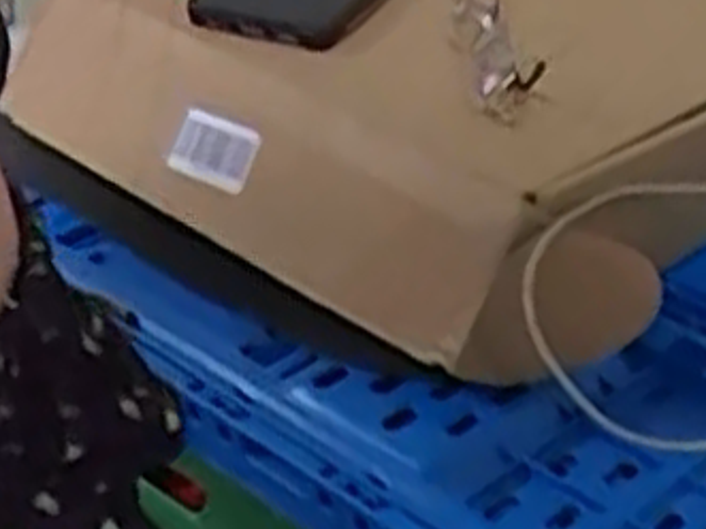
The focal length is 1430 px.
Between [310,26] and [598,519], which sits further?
[310,26]

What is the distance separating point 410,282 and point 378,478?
0.288ft

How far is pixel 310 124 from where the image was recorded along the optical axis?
639 mm

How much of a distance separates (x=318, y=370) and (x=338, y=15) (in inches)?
7.70

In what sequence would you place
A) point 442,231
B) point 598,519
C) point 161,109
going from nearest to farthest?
point 598,519 < point 442,231 < point 161,109

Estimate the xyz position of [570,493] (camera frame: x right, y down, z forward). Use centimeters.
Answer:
(8.4, 8.9, 54.9)

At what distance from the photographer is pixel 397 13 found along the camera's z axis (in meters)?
0.71

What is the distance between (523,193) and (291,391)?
0.13 metres

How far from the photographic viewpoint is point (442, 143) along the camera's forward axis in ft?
1.97

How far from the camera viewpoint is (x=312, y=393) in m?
0.60

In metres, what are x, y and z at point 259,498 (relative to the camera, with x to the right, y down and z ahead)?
(-0.038, 0.094, 0.582)

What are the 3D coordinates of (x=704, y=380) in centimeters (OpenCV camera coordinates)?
(15.1, 5.0, 60.5)

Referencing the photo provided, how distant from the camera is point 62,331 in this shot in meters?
0.36

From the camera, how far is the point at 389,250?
603mm

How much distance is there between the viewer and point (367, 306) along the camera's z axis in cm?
60.1

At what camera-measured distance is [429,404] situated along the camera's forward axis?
1.910ft

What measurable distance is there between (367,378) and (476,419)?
0.05m

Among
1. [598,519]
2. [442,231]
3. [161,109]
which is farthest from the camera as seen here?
[161,109]

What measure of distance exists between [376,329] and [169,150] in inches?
5.69

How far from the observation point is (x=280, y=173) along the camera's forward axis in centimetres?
64.1

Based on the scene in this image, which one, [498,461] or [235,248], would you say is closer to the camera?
[498,461]

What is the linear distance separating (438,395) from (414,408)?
0.036ft
